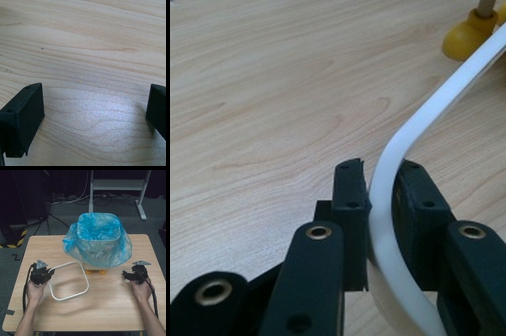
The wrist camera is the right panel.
(1) What is the true 3D distance from the spot at (200,226) to the spot at (442,157), in millimeters?
Solution: 165 millimeters
(2) Depth check: is the spot at (342,99) in front of the spot at (289,192) from the camera's point of view?
Solution: no
(3) Distance of the spot at (170,181) from the lens, in millimeters?
Solution: 207 millimeters
(4) Which is nearest the camera out of the spot at (382,215) and the spot at (200,226)?
Solution: the spot at (382,215)
(5) Is distance camera to the spot at (442,157) smaller than 350 millimeters?
Solution: yes
(6) How far off is the spot at (342,99) from the spot at (450,201), in millimeters?
Solution: 114 millimeters
(7) From the camera, how far is the spot at (450,201), in millimeters?
Solution: 191 millimeters
